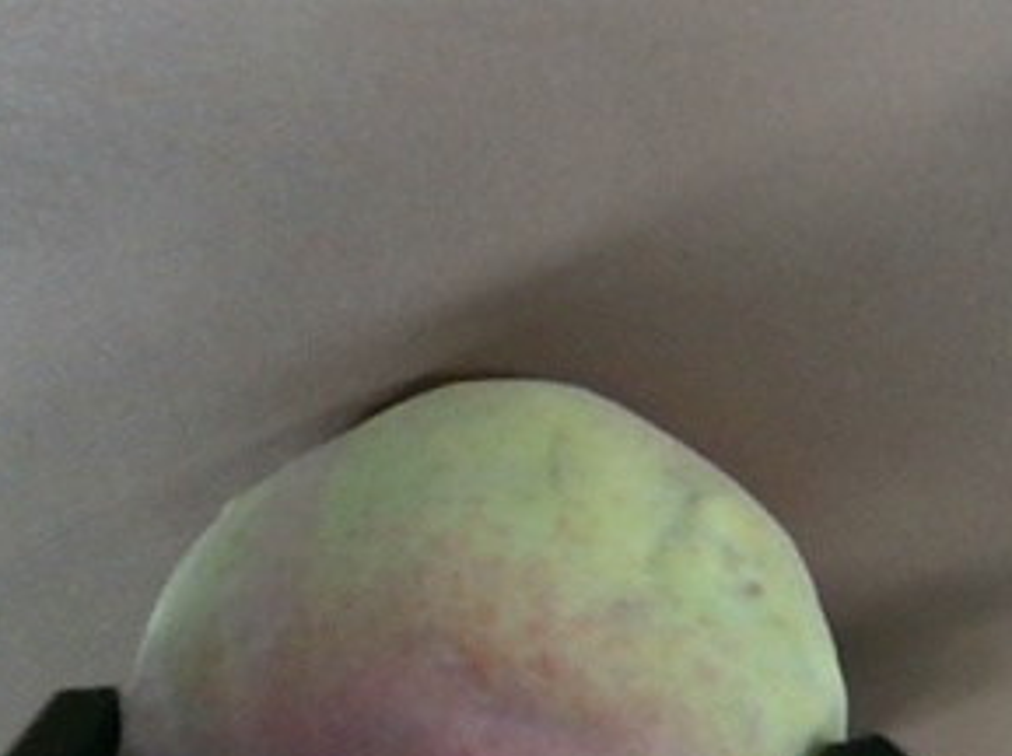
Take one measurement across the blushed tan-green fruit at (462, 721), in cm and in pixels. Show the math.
Physical span ~ 7.4 cm
Endpoints: (127, 721), (842, 721)
Span in pixels = 842 - 127 = 715 px
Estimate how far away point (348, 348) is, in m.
0.166
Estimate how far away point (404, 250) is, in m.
0.162
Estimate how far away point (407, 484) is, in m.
0.139
